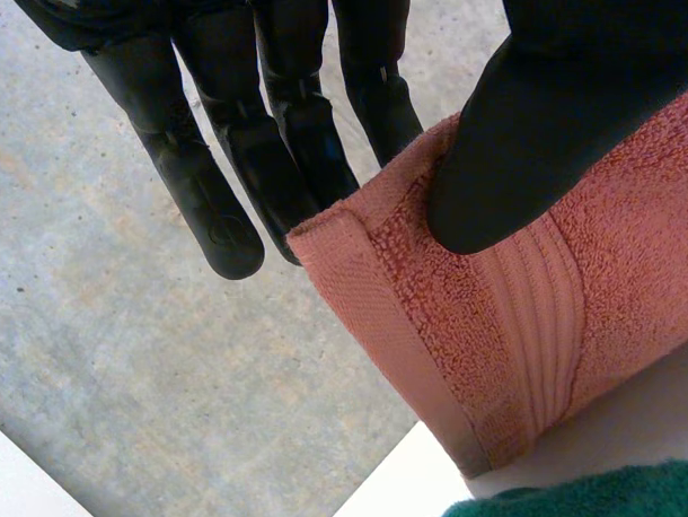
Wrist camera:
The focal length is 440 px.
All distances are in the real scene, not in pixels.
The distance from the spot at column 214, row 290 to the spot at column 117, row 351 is 14 cm.
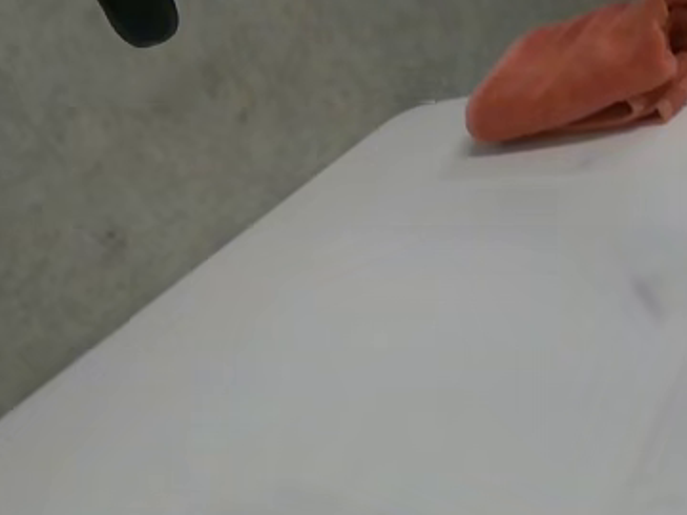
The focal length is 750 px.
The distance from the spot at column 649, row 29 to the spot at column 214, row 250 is 49 cm.
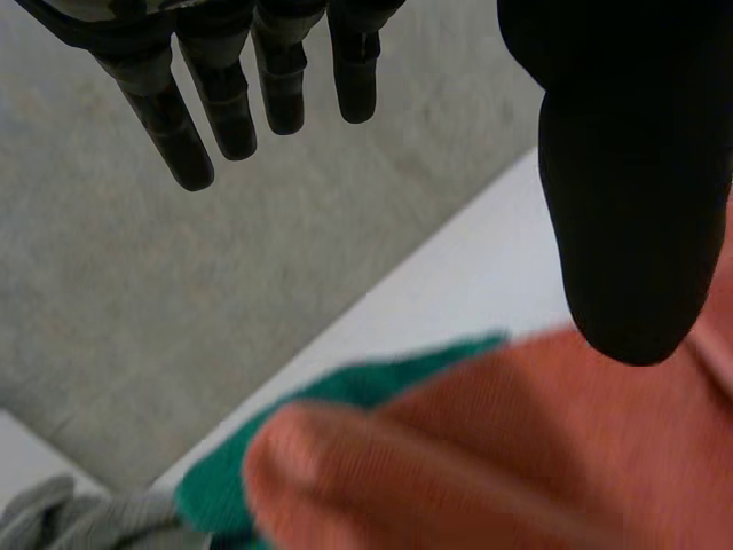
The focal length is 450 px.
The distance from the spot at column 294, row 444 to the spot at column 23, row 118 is 55 cm.
